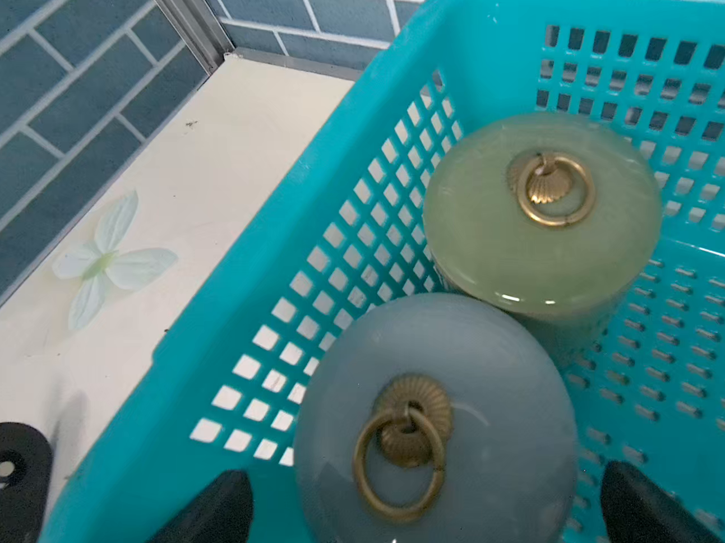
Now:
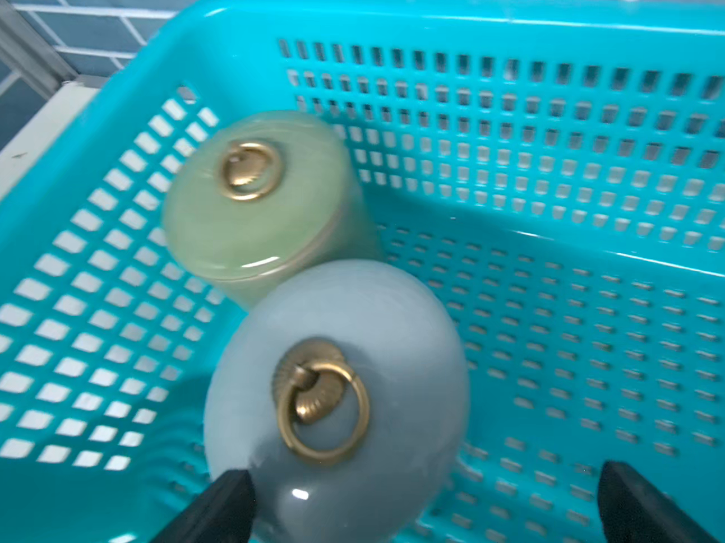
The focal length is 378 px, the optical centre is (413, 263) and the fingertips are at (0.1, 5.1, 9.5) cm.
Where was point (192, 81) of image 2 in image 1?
[443, 66]
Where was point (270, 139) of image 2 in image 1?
[576, 153]
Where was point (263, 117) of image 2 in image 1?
[541, 118]
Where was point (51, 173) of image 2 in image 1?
[330, 162]
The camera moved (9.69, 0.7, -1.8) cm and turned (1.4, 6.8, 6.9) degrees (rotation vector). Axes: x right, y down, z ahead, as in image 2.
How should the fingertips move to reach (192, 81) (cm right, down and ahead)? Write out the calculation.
Match in image 1: (443, 66)
Lens distortion: small
Corrected for the turn = (443, 66) rotated by (-1.4, -6.8, -6.9) degrees = (375, 78)
Disparity in x = 375 - 192 = 183 px
Pixels from centre = 375 - 413 = -38 px
Depth = (focal length · move right - pixels from centre · move ahead) / disparity = (378 · 9.69 - (-38) · (-1.8)) / 183 = (3662.82 - 68.4) / 183 = 3594.42 / 183 = 19.6 cm
Right of the camera ≈ -11.6 cm
Down from the camera ≈ -8.9 cm
Offset = (right, down, depth) - fingertips = (-11.6, -8.9, 19.6) - (0.1, 5.1, 9.5) = (-11.7, -14.0, 10.1) cm
Between the fingers? no
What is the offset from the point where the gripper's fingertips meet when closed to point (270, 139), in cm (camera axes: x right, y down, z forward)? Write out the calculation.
Match in image 1: (576, 153)
Lens distortion: small
Corrected for the turn = (576, 153) rotated by (-1.4, -6.8, -6.9) degrees = (511, 152)
Disparity in x = 511 - 270 = 241 px
Pixels from centre = 511 - 413 = 98 px
Depth = (focal length · move right - pixels from centre · move ahead) / disparity = (378 · 9.69 - 98 · (-1.8)) / 241 = (3662.82 - (-176.4)) / 241 = 3839.22 / 241 = 15.9 cm
Right of the camera ≈ -6.1 cm
Down from the camera ≈ -4.9 cm
Offset = (right, down, depth) - fingertips = (-6.1, -4.9, 15.9) - (0.1, 5.1, 9.5) = (-6.2, -10.0, 6.4) cm
Between the fingers? no
